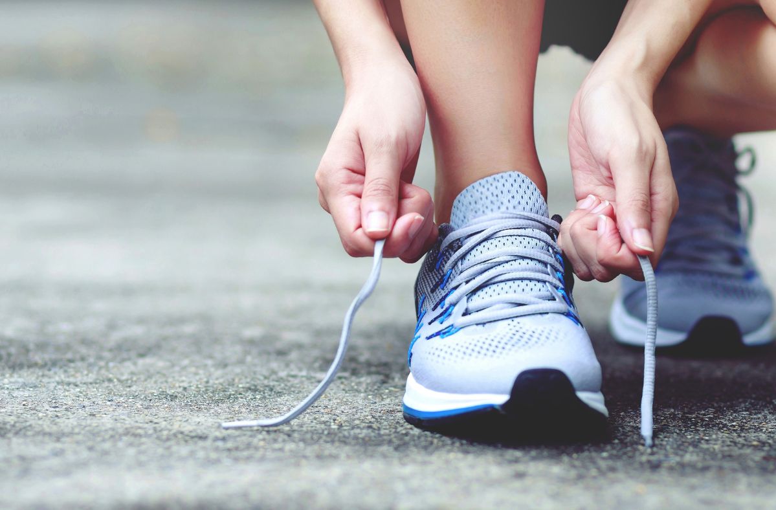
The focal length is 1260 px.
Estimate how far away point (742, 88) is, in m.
0.796
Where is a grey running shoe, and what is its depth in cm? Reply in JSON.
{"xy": [501, 320], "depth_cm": 66.2}
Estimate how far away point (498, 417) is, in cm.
62.2
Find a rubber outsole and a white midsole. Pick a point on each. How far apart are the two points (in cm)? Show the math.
Rubber outsole: at (523, 412), depth ≈ 61.2 cm
White midsole: at (473, 400), depth ≈ 62.8 cm
Gap across the image ≈ 2.4 cm
Depth gap = 62.8 − 61.2 = 1.6 cm
Total distance = √(gap across the image² + depth gap²) = √(2.4² + 1.6²) = 2.9 cm
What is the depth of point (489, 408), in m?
0.619
